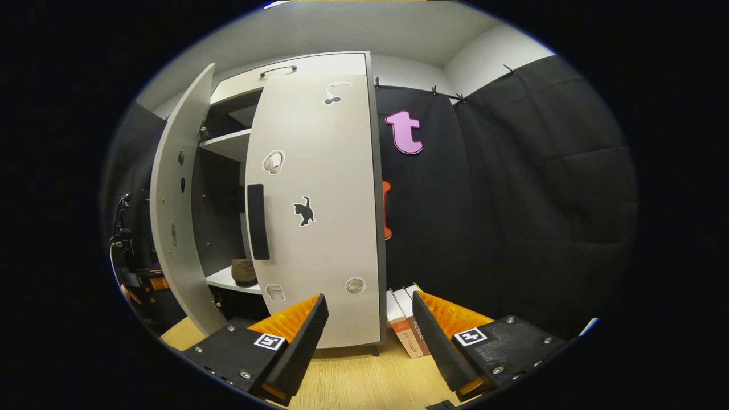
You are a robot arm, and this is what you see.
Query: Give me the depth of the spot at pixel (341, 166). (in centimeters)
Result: 37.0 cm
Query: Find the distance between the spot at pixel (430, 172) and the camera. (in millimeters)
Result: 941 mm
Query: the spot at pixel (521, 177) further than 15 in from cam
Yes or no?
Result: Yes
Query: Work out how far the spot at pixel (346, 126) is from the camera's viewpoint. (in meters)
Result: 0.373 m
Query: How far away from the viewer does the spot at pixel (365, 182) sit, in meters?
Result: 0.382 m
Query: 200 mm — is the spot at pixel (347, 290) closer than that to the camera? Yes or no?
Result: No
